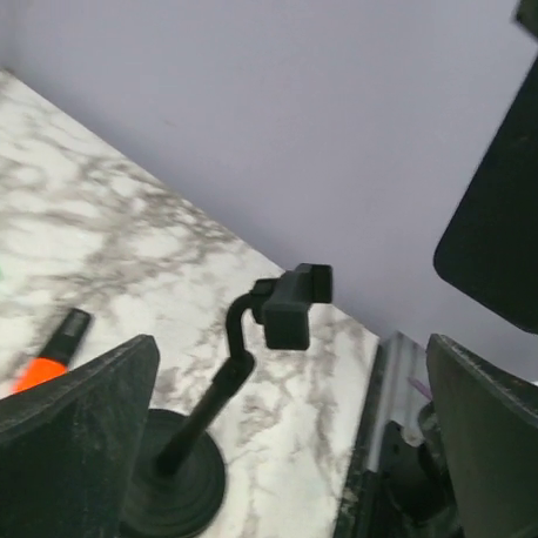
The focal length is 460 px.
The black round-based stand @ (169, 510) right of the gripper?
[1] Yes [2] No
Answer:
2
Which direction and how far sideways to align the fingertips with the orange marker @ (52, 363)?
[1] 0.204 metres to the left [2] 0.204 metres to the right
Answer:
1
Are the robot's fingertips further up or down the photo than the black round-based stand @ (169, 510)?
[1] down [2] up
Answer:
2
